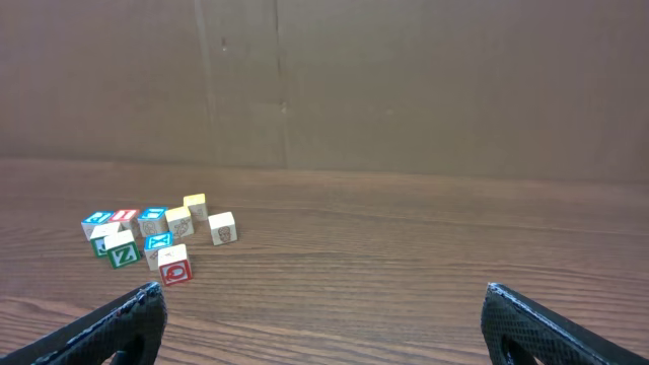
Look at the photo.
To be level with the green-lettered cube at pixel (120, 244), the gripper must still advance 9.7 inches.
